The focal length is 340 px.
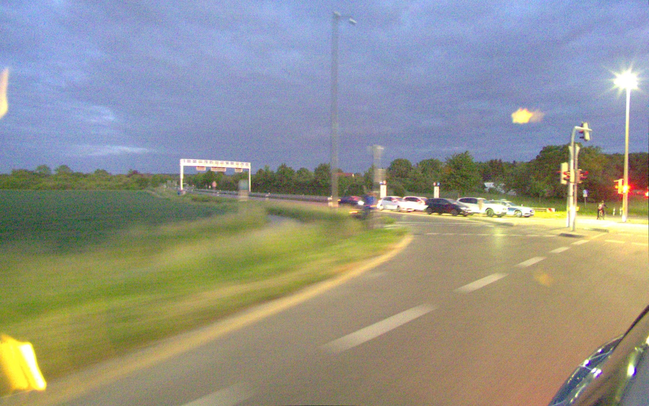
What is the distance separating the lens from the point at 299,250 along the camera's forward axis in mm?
8525

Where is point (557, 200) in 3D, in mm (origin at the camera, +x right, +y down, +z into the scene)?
(38376, 212, 54279)

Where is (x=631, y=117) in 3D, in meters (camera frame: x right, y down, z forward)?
(25.35, -6.35, 27.29)

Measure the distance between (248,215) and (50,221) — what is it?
13493 mm

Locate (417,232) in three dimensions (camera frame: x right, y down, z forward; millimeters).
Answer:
(4148, 1375, 14279)

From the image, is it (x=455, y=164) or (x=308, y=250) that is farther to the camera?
(x=455, y=164)

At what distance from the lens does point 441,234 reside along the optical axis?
536 inches

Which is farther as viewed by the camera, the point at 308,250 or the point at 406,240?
the point at 406,240

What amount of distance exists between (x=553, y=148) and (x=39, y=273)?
225ft

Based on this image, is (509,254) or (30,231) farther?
(30,231)

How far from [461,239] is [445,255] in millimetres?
3804

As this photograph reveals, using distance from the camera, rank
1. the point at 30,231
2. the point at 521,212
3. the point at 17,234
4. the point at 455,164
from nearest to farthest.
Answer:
1. the point at 17,234
2. the point at 30,231
3. the point at 521,212
4. the point at 455,164

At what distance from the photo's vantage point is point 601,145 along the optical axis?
55.8m

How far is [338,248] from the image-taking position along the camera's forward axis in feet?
28.1

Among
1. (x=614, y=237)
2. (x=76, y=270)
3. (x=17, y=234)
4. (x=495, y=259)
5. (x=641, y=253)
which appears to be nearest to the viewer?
(x=495, y=259)

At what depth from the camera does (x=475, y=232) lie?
14560mm

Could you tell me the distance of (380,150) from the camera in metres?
16.6

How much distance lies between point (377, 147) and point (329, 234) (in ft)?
22.0

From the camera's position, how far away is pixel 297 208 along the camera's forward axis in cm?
2728

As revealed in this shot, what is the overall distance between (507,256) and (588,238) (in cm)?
694

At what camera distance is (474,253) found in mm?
8897

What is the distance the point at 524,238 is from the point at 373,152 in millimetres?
7402

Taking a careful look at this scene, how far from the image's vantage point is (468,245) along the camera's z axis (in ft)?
34.8
